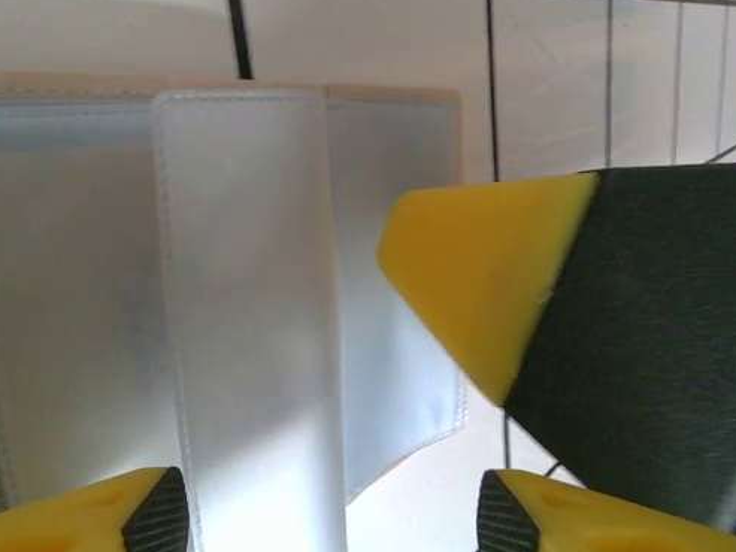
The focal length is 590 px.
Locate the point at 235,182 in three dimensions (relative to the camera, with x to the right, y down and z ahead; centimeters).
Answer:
(-2.3, -1.6, 10.2)

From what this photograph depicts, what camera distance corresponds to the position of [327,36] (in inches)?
5.44

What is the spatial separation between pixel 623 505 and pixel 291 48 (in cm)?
10.8

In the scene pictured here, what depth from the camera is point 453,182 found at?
0.18 m

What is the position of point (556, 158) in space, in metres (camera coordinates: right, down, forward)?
(0.073, -0.046, 0.236)

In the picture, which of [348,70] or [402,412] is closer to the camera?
[348,70]

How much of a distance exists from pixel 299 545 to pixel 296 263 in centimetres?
6.1

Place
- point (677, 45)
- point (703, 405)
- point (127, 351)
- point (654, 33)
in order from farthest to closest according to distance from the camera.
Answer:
1. point (677, 45)
2. point (654, 33)
3. point (127, 351)
4. point (703, 405)

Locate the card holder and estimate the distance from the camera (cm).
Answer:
(15, 308), 8.7 cm

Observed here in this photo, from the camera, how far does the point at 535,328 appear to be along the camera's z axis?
8.4cm

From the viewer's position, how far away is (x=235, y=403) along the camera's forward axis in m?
0.11

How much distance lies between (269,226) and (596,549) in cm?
7.1

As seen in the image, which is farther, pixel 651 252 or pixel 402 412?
pixel 402 412

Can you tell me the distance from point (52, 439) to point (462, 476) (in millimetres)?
150

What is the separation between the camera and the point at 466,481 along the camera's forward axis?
21.2 centimetres

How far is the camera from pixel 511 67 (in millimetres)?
203

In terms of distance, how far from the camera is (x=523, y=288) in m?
0.09

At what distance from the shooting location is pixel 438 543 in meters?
0.20
